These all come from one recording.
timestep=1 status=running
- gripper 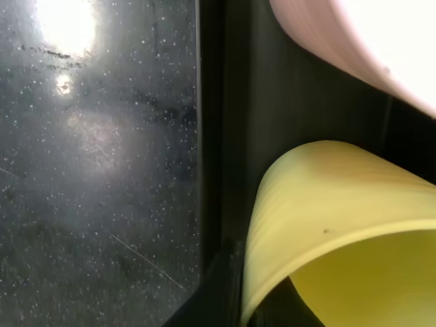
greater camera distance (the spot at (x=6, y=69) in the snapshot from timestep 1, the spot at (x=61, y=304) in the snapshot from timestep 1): The spot at (x=61, y=304) in the snapshot from timestep 1
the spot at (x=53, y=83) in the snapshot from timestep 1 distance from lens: 4.9 inches
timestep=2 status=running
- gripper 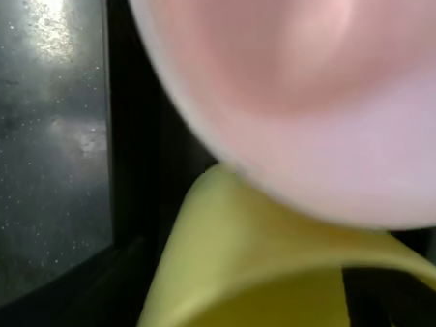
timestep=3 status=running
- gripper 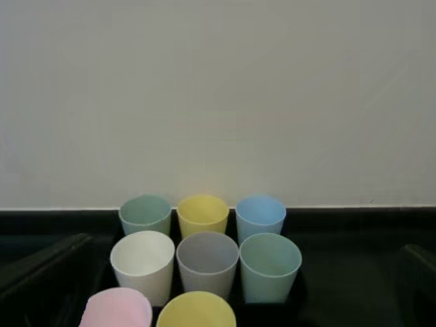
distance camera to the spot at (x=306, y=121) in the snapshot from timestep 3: 18.5 inches
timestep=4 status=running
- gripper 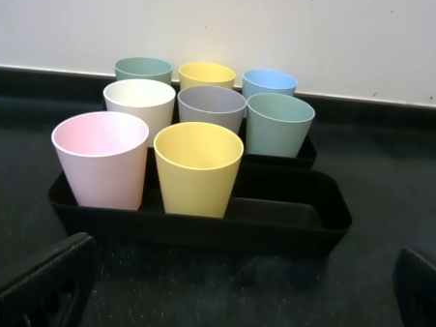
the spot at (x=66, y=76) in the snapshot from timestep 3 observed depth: 16.7 inches
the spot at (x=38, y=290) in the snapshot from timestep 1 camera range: 5.7 inches
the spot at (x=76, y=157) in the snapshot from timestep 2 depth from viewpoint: 4.9 inches
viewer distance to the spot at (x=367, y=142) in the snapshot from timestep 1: 5.4 inches
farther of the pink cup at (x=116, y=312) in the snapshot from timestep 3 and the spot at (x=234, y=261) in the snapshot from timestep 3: The spot at (x=234, y=261) in the snapshot from timestep 3
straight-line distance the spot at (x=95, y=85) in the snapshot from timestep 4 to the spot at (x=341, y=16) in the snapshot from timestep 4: 14.7 inches
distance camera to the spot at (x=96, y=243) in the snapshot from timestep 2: 5.3 inches
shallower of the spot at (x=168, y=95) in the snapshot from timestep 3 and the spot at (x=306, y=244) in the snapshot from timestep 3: The spot at (x=168, y=95) in the snapshot from timestep 3
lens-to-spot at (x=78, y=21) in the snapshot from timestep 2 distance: 4.3 inches
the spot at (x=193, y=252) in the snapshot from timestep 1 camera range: 5.9 inches
